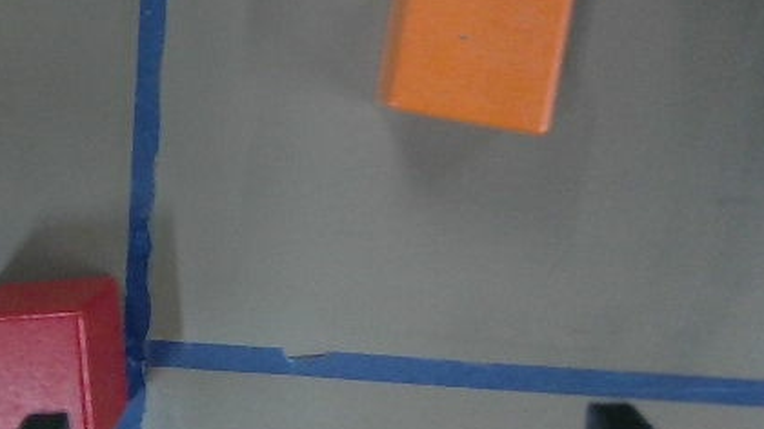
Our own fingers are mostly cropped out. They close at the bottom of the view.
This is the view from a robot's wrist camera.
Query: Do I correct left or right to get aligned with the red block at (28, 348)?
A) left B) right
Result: A
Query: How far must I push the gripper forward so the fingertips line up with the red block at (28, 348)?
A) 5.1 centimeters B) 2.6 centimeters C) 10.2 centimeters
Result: C
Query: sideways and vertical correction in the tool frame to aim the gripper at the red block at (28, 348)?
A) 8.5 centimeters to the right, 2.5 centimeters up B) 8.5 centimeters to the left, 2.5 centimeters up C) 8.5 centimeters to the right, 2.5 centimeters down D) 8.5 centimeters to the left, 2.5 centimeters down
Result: D
